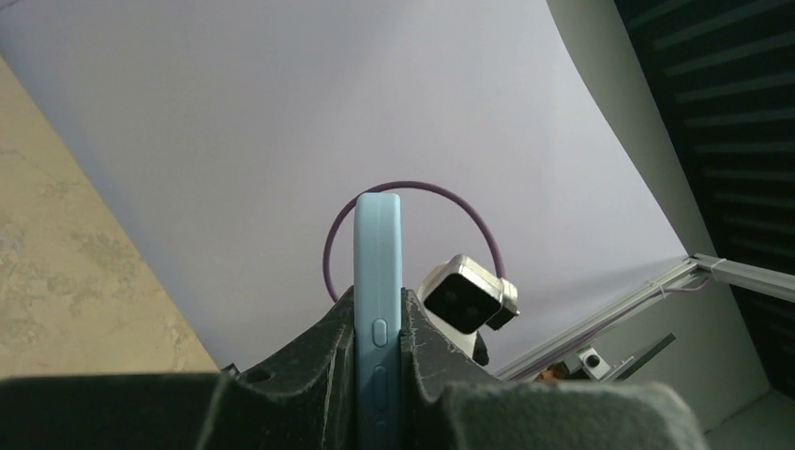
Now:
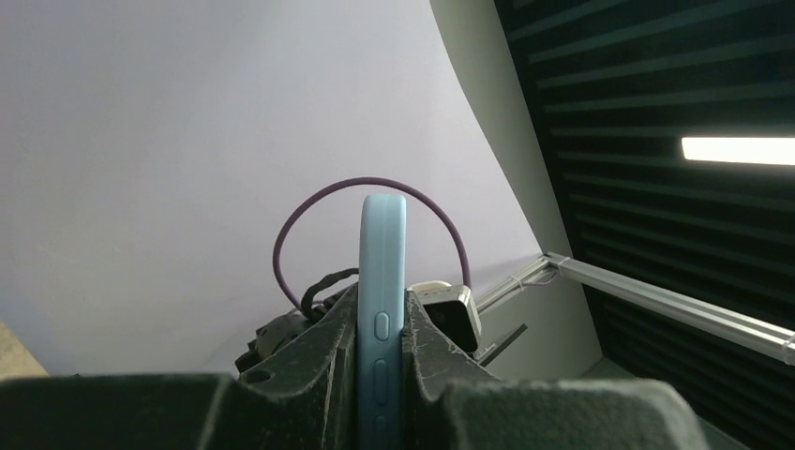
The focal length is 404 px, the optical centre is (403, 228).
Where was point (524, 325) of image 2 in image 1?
[671, 336]
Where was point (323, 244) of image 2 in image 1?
[442, 248]
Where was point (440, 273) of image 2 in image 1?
[565, 278]
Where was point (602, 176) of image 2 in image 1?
[757, 169]
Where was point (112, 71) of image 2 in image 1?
[257, 99]
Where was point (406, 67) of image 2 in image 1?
[521, 64]
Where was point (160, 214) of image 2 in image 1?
[296, 222]
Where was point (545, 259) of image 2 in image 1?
[692, 261]
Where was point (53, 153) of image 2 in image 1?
[215, 173]
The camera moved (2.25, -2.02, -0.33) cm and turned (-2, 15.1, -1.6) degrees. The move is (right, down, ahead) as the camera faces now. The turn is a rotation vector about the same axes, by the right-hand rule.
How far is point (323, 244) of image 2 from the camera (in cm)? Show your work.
Match in image 1: (442, 248)
Lens distortion: small
Corrected for the turn = (442, 248) rotated by (2, -15.1, 1.6) degrees = (334, 234)
Shift in x = 334 - 323 = 11 px
Pixels from centre = 334 - 403 = -69 px
Depth = (focal length × move right - pixels from centre × move ahead) / shift = (404 × 2.25 - (-69) × (-0.33)) / 11 = (909 - 22.77) / 11 = 886.23 / 11 = 80.6 cm
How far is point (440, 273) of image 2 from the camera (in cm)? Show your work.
Match in image 1: (565, 278)
Lens distortion: small
Corrected for the turn = (565, 278) rotated by (2, -15.1, 1.6) degrees = (449, 264)
Shift in x = 449 - 440 = 9 px, too small to triangulate
Depth ≈ 88.3 cm
